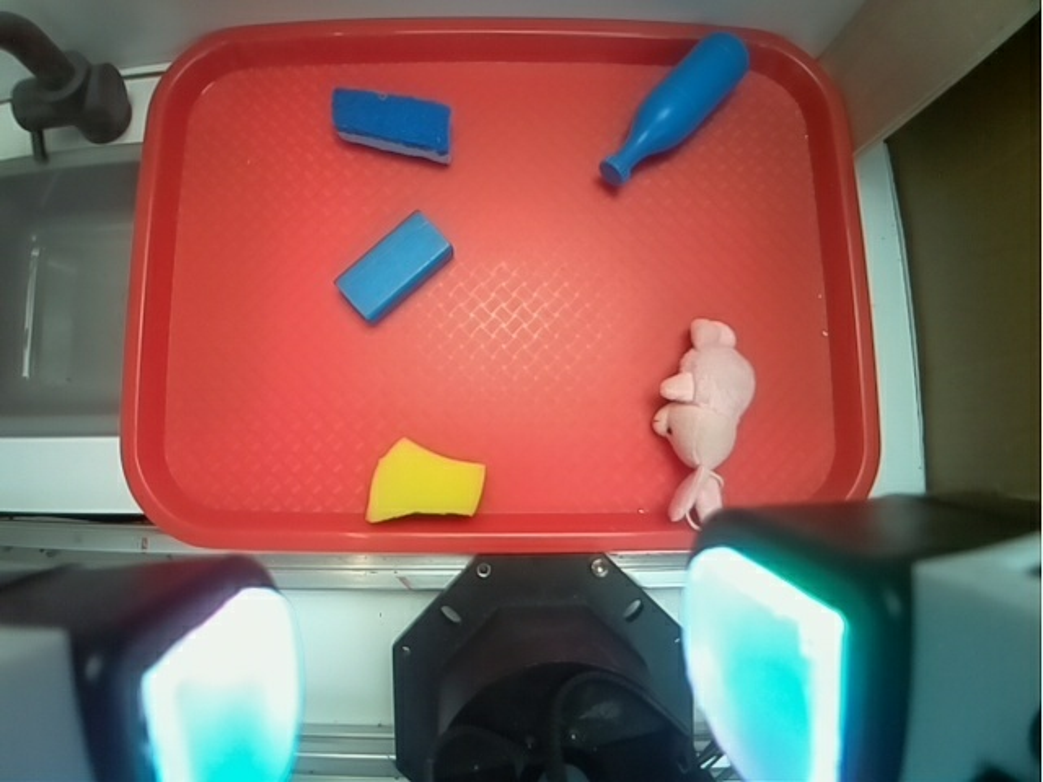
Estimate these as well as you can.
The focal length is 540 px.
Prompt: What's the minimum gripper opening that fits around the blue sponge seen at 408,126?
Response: 28 mm

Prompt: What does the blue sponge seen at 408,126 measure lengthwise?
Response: 65 mm

